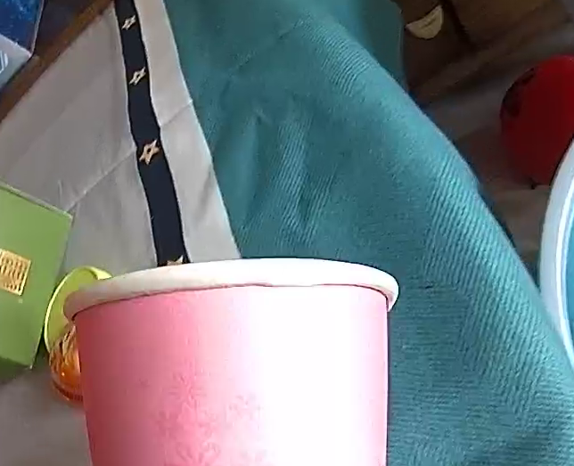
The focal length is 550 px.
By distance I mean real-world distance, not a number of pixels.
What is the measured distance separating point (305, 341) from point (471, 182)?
153mm

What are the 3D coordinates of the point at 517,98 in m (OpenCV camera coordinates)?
(0.275, -0.172, 0.608)

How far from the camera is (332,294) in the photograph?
0.084m

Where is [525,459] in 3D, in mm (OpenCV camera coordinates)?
(73, 64, 143)

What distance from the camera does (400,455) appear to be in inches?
6.46

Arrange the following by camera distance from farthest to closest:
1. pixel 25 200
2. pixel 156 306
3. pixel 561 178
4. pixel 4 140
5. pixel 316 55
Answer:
pixel 4 140 > pixel 25 200 > pixel 316 55 > pixel 561 178 > pixel 156 306

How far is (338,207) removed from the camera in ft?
0.730

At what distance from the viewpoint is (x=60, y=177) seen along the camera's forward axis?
1.221ft

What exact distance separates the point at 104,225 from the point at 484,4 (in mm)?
501

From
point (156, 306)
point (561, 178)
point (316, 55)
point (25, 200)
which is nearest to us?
point (156, 306)

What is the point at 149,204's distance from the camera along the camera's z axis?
295mm

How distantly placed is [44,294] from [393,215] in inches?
8.15

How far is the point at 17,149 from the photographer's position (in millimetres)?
450

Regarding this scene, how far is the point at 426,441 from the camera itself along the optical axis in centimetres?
16.2

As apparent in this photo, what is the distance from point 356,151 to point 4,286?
202 millimetres

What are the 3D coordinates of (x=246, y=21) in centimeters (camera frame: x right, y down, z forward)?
(-2.2, -13.1, 31.9)

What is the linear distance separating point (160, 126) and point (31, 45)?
277 millimetres

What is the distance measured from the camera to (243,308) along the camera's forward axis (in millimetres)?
78

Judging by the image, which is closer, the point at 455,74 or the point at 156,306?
the point at 156,306

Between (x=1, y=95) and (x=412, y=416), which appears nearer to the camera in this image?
(x=412, y=416)

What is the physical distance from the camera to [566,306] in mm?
210

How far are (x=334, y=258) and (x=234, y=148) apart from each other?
0.092 meters
